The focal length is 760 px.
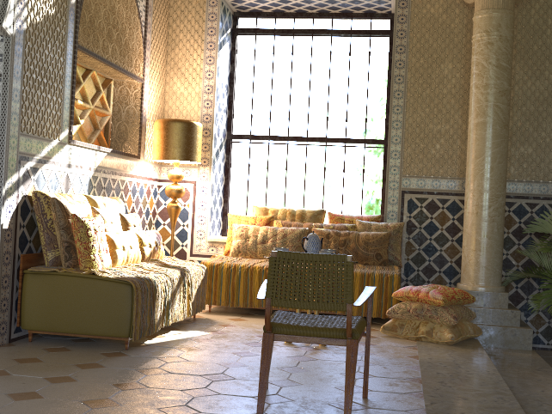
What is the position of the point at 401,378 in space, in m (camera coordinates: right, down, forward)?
(1.18, 1.60, 7.11)

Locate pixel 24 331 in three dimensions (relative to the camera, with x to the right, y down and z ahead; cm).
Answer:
(-270, 134, 817)

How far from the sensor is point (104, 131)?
35.6ft

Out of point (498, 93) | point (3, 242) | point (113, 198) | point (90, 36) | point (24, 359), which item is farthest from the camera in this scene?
point (498, 93)

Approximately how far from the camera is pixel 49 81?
27.7 ft

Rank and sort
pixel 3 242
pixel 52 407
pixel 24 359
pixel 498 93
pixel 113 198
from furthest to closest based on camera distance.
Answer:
pixel 498 93
pixel 113 198
pixel 3 242
pixel 24 359
pixel 52 407

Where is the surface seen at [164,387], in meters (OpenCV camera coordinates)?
(-0.91, 1.49, 6.25)

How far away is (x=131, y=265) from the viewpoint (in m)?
8.84

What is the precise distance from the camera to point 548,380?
8.33m

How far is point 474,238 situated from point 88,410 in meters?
6.84

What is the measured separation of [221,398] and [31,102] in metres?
3.99

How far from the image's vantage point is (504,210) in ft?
35.6

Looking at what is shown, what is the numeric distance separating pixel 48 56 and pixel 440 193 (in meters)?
6.24

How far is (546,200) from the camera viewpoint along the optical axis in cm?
1150

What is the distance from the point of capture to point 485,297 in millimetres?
10664

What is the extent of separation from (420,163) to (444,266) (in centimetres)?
164

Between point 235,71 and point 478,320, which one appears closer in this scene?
point 478,320

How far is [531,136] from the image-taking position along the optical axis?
11551 mm

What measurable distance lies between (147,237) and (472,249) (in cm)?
457

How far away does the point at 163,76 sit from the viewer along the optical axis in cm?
1240

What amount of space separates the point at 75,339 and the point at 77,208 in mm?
1427

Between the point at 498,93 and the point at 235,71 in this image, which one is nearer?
the point at 498,93

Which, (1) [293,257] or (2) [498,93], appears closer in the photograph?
(1) [293,257]
